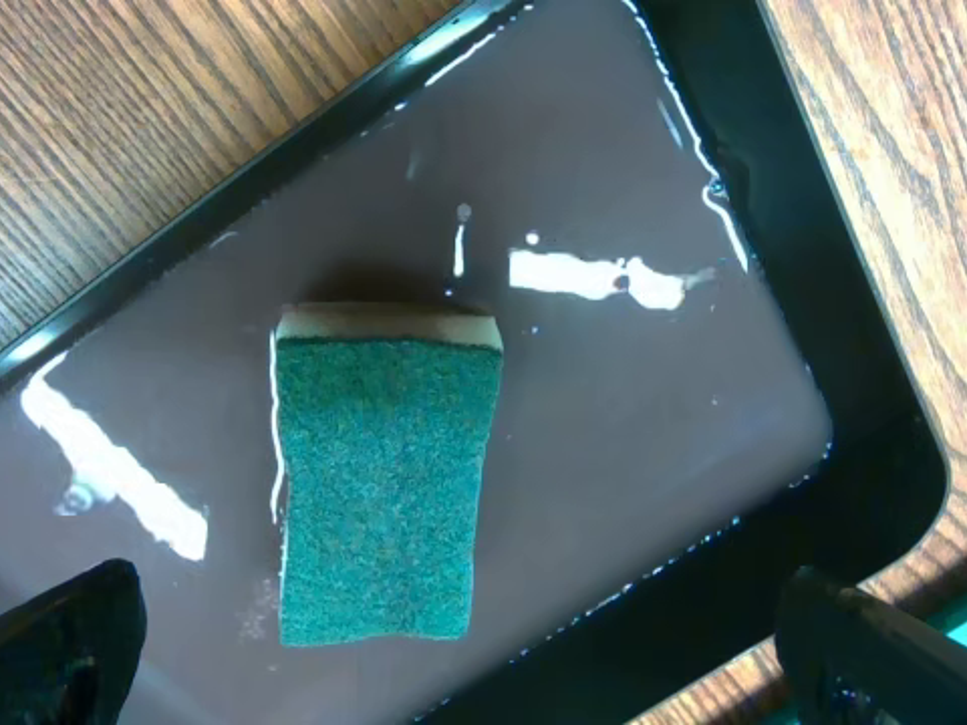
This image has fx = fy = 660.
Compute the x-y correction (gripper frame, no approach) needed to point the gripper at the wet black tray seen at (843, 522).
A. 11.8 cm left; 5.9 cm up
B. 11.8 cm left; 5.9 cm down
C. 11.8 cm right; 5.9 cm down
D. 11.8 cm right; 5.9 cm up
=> C. 11.8 cm right; 5.9 cm down
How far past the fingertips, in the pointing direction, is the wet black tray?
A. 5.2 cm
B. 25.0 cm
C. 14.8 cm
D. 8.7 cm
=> D. 8.7 cm
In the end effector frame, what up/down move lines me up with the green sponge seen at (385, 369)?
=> 0.3 cm up
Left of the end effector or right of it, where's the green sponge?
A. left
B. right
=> A. left
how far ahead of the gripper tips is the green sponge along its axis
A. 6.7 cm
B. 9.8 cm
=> A. 6.7 cm
